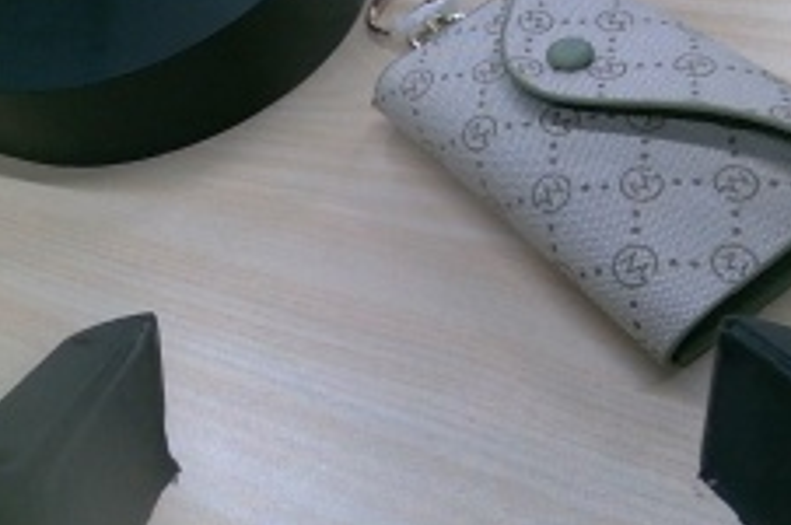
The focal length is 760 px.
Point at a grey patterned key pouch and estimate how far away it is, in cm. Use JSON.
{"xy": [670, 169], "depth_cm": 15.4}
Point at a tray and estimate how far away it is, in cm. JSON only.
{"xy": [54, 26], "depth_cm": 27.0}
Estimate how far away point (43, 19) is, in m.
0.274
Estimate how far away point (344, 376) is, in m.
0.169
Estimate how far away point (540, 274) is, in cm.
17.3
